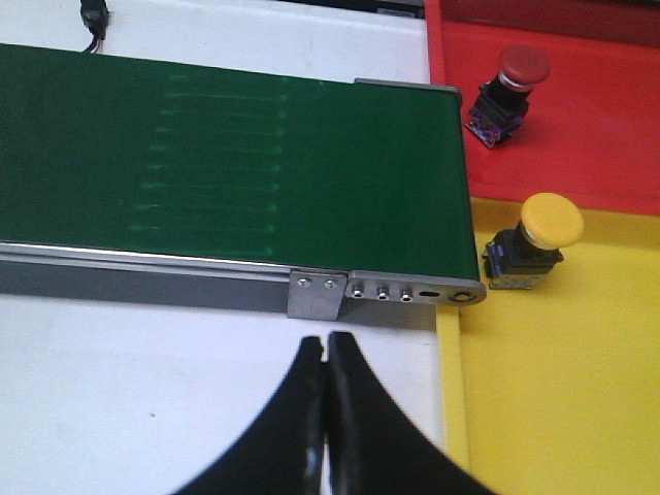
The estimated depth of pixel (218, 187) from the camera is 0.303 meters.
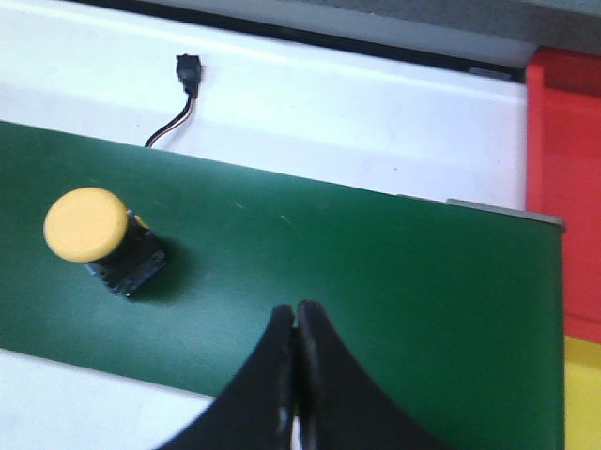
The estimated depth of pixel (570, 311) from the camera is 0.345 meters.
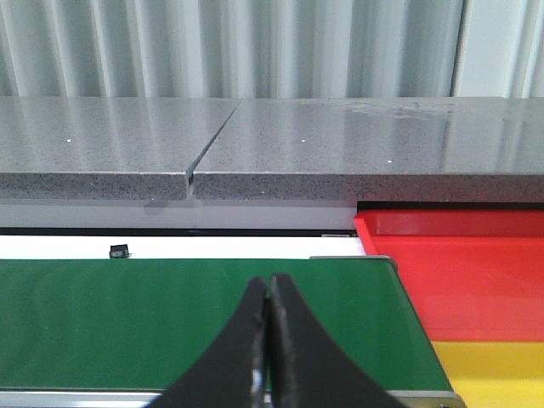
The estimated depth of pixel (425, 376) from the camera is 0.256 meters.
